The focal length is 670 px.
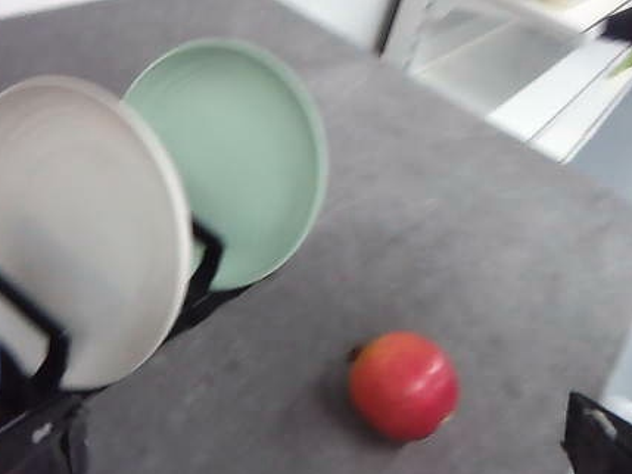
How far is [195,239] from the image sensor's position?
539mm

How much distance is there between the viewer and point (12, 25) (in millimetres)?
831

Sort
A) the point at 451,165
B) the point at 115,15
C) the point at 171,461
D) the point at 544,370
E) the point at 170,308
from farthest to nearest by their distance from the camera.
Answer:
1. the point at 115,15
2. the point at 451,165
3. the point at 544,370
4. the point at 171,461
5. the point at 170,308

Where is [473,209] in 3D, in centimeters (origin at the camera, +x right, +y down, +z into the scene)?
(18.9, -3.3, 80.0)

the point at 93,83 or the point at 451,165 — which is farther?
the point at 451,165

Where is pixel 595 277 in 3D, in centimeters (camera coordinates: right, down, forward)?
(32.0, 4.6, 76.1)

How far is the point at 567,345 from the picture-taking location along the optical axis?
0.663 m

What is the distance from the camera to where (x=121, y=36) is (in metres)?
0.888

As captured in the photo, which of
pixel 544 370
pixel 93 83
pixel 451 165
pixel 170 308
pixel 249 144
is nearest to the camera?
pixel 170 308

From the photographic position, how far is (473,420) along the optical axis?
558mm

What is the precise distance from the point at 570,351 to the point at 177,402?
1.279ft

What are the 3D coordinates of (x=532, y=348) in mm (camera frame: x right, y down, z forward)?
(211, 108, 645)

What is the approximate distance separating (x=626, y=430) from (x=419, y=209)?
0.669 meters

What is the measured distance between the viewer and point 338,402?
533 mm

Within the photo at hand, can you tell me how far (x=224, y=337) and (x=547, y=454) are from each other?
28.6 centimetres

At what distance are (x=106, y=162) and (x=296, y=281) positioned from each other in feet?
0.766

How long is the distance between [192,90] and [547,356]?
0.413 meters

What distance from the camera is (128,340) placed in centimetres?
44.4

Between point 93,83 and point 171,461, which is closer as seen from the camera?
point 171,461

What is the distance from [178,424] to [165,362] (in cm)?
5.7

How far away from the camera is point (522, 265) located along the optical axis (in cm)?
74.1

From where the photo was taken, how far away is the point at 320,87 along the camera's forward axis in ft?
3.050

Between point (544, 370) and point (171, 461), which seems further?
point (544, 370)
